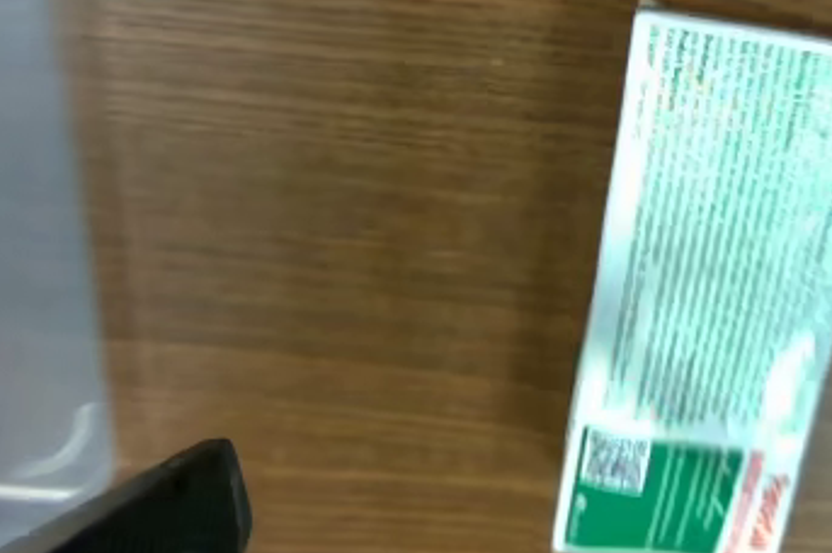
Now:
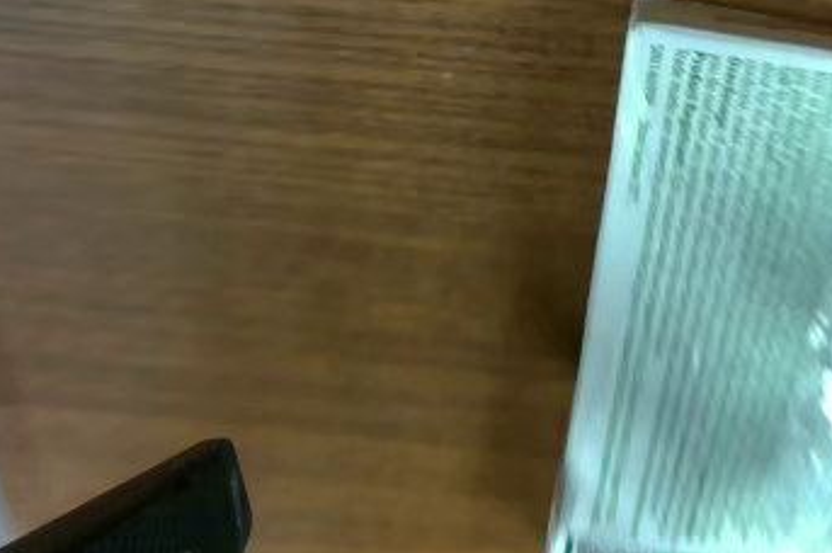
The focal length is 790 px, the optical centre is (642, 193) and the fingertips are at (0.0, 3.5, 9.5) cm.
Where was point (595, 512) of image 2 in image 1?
[605, 404]
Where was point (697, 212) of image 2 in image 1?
[683, 146]
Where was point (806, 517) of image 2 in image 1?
[772, 405]
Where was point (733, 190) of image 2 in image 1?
[710, 130]
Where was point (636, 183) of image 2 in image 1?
[639, 124]
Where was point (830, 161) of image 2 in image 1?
[778, 109]
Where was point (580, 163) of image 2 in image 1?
[597, 132]
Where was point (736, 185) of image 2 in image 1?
[711, 126]
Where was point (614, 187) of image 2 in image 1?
[623, 131]
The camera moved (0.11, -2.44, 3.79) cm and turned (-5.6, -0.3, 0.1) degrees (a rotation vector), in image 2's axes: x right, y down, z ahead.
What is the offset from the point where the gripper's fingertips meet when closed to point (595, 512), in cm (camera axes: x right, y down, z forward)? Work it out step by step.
Same point in image 1: (605, 404)
Lens distortion: small
Without the rotation = (605, 404) rotated by (5.6, 0.3, -0.1) degrees = (610, 323)
Shift in y = 323 − 512 = -189 px
Pixels from centre = 323 − 193 = 130 px
Depth = (focal length × move down − pixels from centre × move ahead) ÷ shift = (790 × (-2.44) − 130 × 3.79) ÷ (-189) = (-1927.6 − 492.7) ÷ (-189) = -2420.3 ÷ (-189) = 12.8 cm
Right of the camera = (x − centre x) × depth ÷ focal length = (595 − 642) × 12.8 ÷ 790 = -0.8 cm
Down from the camera = (y − centre y) × depth ÷ focal length = (512 − 193) × 12.8 ÷ 790 = 5.2 cm
From the fingertips = (right, down, depth) − fingertips = (-0.8, 5.2, 12.8) − (0.0, 3.5, 9.5) = (-0.8, 1.7, 3.3) cm
Between the fingers? no
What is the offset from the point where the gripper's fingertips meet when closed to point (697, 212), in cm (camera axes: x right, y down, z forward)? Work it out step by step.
Same point in image 1: (683, 146)
Lens distortion: small
Without the rotation = (683, 146) rotated by (5.6, 0.3, -0.1) degrees = (687, 68)
Shift in y = 68 − 212 = -144 px
Pixels from centre = 68 − 193 = -125 px
Depth = (focal length × move down − pixels from centre × move ahead) ÷ shift = (790 × (-2.44) − (-125) × 3.79) ÷ (-144) = (-1927.6 − (-473.75)) ÷ (-144) = -1453.85 ÷ (-144) = 10.1 cm
Right of the camera = (x − centre x) × depth ÷ focal length = (697 − 642) × 10.1 ÷ 790 = 0.7 cm
Down from the camera = (y − centre y) × depth ÷ focal length = (212 − 193) × 10.1 ÷ 790 = 0.2 cm
From the fingertips = (right, down, depth) − fingertips = (0.7, 0.2, 10.1) − (0.0, 3.5, 9.5) = (0.7, -3.3, 0.6) cm
Between the fingers? no
